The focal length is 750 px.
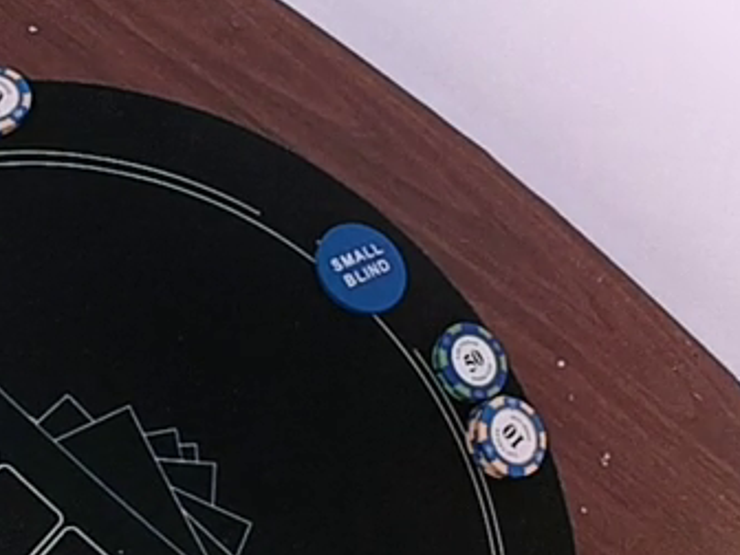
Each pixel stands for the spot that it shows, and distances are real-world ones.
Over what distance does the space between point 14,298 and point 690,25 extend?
0.359 meters

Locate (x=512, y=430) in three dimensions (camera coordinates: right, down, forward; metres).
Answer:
(0.069, 0.073, 0.352)

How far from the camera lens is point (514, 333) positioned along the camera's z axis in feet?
1.315

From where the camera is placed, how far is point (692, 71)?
0.378 m

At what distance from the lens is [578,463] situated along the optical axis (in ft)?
1.253

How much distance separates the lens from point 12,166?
1.025 feet

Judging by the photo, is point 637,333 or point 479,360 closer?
point 479,360

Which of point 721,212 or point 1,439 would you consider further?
point 721,212

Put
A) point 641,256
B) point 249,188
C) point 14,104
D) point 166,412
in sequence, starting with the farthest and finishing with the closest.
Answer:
point 641,256 > point 249,188 > point 14,104 > point 166,412

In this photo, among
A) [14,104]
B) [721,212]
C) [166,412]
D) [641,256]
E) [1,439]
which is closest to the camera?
[1,439]

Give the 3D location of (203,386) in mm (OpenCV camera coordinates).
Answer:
(-70, 46, 308)

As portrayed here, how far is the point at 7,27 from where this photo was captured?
349 millimetres

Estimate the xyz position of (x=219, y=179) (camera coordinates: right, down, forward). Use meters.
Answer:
(-0.073, -0.048, 0.360)

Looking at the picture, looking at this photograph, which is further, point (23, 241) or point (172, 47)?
point (172, 47)

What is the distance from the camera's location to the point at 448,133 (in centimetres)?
45.3

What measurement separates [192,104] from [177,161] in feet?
0.134

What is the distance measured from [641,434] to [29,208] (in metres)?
0.350

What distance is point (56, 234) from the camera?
308mm

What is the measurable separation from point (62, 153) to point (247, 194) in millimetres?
92

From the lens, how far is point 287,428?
31.6 centimetres

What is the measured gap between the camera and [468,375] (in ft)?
1.180

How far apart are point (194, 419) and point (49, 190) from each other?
0.407ft

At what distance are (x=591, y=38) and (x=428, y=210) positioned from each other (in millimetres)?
135
